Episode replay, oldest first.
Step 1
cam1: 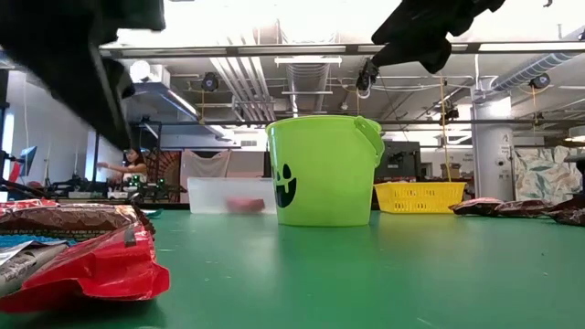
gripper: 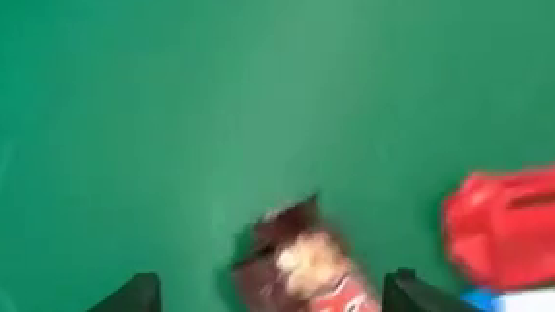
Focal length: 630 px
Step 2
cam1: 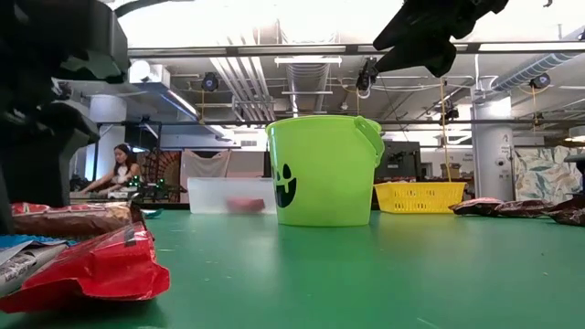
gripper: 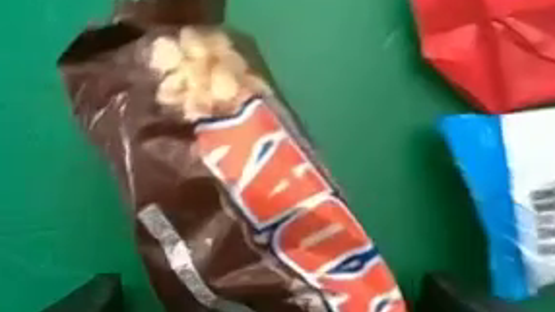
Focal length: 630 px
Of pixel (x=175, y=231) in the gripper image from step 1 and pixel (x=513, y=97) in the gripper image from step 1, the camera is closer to pixel (x=175, y=231) in the gripper image from step 1.
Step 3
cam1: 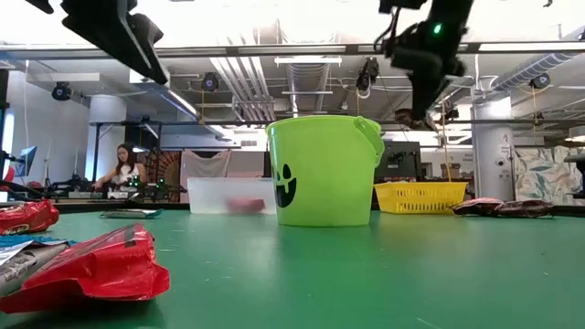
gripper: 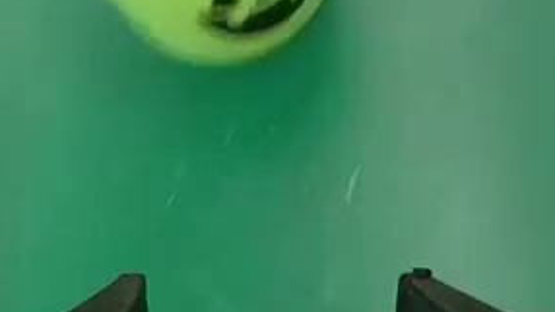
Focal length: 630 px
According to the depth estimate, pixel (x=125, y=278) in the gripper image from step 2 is 11.1 cm from the camera.
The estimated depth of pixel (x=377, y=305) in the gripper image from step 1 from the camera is 16.3 cm.
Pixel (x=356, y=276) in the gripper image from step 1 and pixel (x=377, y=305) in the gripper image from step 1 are 0.9 cm apart.
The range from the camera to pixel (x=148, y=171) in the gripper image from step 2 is 8.8 cm.
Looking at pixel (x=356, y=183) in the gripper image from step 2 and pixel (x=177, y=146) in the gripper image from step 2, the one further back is pixel (x=356, y=183) in the gripper image from step 2.
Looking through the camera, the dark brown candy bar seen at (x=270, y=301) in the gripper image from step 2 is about 8.7 cm away.
